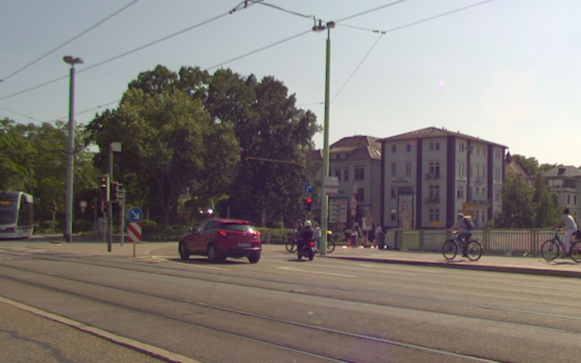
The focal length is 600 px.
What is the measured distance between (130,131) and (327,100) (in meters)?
28.7

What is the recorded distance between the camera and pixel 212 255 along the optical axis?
21.0 m

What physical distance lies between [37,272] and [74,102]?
3125cm

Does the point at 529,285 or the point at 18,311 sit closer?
the point at 18,311

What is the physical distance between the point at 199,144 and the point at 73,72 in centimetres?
1153

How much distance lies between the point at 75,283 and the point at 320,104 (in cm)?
1709

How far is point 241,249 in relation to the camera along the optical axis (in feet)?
67.5

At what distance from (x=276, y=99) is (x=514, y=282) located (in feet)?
216

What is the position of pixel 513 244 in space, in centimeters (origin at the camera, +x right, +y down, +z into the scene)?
(896, 245, 2318)

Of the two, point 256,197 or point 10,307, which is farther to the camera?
point 256,197

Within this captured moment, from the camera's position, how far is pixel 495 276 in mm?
16180

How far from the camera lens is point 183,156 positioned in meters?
52.6

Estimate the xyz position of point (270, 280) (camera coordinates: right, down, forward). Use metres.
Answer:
(-0.44, 2.26, 14.20)

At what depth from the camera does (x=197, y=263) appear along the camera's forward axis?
20.9m

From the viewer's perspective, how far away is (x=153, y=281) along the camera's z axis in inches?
545

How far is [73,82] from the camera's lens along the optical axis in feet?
150

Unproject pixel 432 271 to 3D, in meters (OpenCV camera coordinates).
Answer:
(4.29, 2.63, 17.68)

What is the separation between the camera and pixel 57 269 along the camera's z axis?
57.3 ft

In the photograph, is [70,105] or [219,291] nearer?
[219,291]

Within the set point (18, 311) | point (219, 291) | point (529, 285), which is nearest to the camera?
point (18, 311)

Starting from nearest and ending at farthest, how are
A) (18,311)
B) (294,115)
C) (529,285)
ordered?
(18,311), (529,285), (294,115)

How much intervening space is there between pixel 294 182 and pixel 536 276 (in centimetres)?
5962

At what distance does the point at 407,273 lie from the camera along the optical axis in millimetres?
16718
